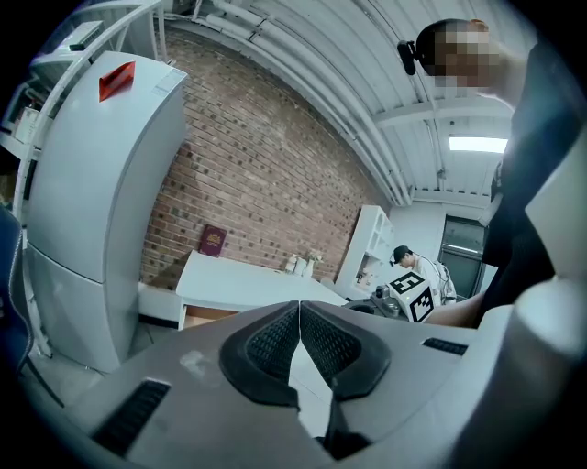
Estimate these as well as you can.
What's the distance from my viewpoint to the spot at pixel column 344, row 265?
Answer:
From where the picture was taken, the spot at pixel column 344, row 265 is about 1.83 m away.
Range to the spot at pixel column 397, row 184?
Answer:
The scene depth at the spot at pixel column 397, row 184 is 2.13 m.
At what distance from the camera does the spot at pixel column 380, row 278 appear?
Answer:
Relative to the camera, the spot at pixel column 380, row 278 sits at a depth of 2.11 m.
